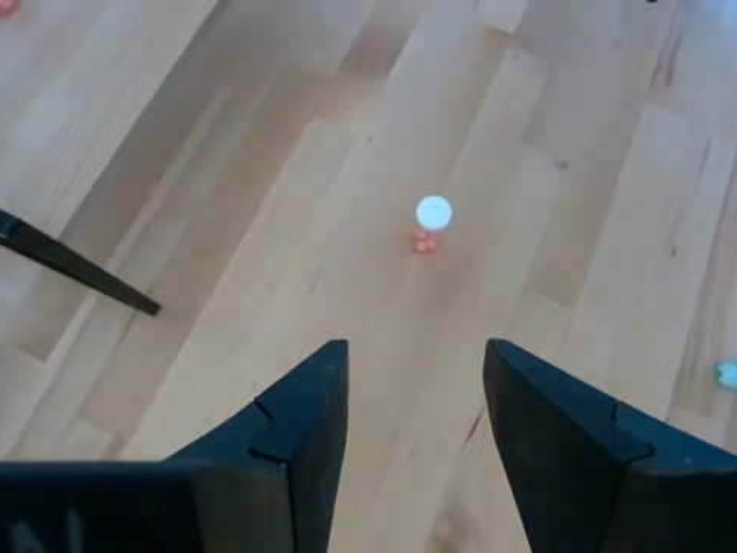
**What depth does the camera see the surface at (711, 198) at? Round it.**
Close to 45 cm.

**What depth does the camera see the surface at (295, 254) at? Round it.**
Close to 43 cm.

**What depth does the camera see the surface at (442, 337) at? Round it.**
Close to 41 cm.

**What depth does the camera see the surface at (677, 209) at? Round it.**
Close to 45 cm.

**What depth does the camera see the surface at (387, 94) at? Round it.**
Close to 48 cm.

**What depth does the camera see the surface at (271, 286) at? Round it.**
Close to 42 cm.

